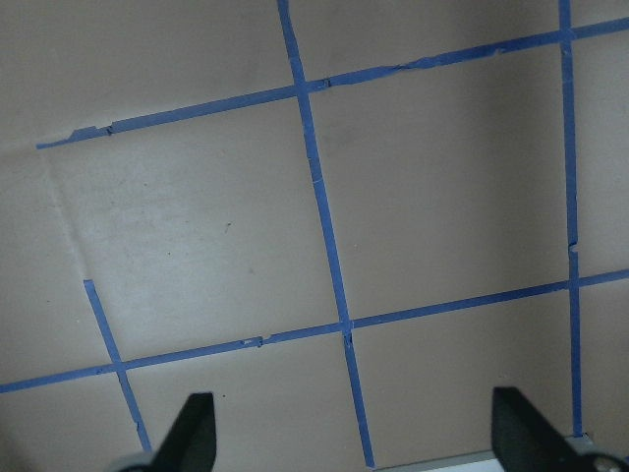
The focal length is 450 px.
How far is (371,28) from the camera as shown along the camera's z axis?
39.5cm

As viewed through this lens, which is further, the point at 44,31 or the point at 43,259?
the point at 43,259

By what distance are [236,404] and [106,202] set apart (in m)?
0.257

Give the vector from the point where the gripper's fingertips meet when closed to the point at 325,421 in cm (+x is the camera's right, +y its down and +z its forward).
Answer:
(-0.5, 15.3, 35.4)

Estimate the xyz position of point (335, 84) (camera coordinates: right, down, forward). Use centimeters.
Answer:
(1.4, -13.4, 40.8)

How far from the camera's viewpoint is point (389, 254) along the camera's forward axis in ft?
1.499

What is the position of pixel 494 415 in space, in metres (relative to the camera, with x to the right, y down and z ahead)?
(0.055, 0.058, 0.143)

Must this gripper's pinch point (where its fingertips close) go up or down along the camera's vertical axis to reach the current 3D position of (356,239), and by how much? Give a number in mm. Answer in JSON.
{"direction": "up", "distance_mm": 54}

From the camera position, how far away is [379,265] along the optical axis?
460mm

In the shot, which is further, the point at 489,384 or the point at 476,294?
the point at 489,384

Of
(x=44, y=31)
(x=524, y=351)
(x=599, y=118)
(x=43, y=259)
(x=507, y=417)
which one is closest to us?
(x=507, y=417)

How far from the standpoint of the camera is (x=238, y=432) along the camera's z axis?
1.693 feet

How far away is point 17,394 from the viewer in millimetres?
496

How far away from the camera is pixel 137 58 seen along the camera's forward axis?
0.399 metres

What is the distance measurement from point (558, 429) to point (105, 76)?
606 millimetres

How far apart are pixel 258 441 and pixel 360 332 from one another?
178 mm

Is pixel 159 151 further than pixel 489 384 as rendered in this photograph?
No

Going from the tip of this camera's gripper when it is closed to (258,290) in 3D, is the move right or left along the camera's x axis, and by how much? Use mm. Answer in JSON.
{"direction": "left", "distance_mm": 74}

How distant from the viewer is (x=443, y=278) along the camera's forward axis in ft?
1.527

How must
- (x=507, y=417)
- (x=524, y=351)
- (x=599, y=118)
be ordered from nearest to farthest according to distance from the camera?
1. (x=507, y=417)
2. (x=599, y=118)
3. (x=524, y=351)

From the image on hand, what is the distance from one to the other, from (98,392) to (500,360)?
44.1 centimetres

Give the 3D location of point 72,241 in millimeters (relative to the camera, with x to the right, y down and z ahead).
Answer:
(-244, 8, 446)

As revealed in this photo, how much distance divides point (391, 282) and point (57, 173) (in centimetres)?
34.0

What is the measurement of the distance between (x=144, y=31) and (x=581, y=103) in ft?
1.303

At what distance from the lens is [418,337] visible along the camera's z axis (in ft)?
1.592

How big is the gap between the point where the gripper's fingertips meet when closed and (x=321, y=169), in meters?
0.297

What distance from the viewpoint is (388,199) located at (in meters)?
0.440
